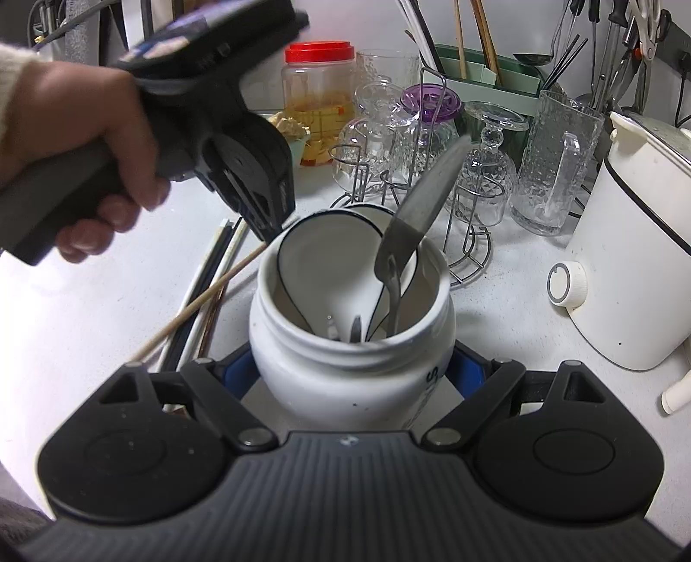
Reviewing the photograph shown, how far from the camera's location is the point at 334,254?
107 mm

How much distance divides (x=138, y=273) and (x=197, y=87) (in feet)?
0.77

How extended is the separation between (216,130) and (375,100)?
6.81 inches

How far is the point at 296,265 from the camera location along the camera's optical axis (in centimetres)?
10.7

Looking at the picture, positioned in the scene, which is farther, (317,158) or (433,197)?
(317,158)

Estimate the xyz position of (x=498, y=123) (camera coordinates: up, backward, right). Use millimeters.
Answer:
(125, -234, 127)

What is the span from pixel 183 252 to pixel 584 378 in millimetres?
331

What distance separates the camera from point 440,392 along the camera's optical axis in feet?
0.64

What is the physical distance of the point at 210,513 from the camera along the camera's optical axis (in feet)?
0.11

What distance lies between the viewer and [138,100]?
0.352ft

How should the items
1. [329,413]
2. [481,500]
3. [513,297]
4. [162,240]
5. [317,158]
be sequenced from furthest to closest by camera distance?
[317,158]
[162,240]
[513,297]
[329,413]
[481,500]

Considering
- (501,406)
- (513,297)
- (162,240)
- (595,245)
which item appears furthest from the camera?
(162,240)

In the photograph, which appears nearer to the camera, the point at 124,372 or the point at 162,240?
the point at 124,372

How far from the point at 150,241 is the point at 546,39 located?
59.2cm

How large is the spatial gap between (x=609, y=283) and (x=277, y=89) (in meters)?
0.52

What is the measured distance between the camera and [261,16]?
4.33 inches

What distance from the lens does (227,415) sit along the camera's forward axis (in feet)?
0.20

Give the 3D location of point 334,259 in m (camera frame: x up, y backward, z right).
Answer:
(0.003, -0.107, -0.005)

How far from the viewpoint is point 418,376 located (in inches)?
3.49

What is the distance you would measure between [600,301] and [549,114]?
0.607 ft

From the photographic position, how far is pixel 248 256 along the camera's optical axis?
0.926ft

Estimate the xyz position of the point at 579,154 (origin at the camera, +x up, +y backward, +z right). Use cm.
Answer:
(10.5, -22.6, 21.1)
